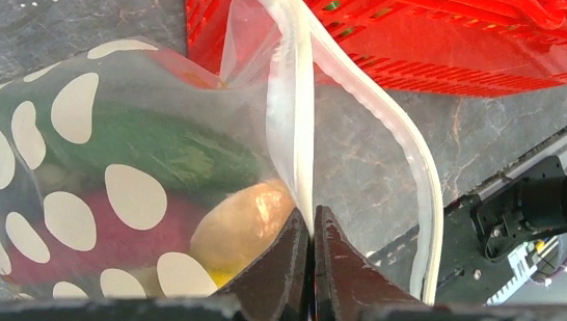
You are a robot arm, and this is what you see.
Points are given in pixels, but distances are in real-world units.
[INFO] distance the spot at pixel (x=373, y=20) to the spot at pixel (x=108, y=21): 212 millimeters
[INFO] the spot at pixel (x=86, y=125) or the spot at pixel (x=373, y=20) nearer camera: the spot at pixel (x=86, y=125)
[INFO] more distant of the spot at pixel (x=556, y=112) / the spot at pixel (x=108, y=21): the spot at pixel (x=556, y=112)
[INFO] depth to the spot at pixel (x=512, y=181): 537 millimeters
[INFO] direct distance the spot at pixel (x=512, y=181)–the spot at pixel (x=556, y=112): 166 millimeters
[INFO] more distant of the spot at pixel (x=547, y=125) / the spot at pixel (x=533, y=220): the spot at pixel (x=547, y=125)
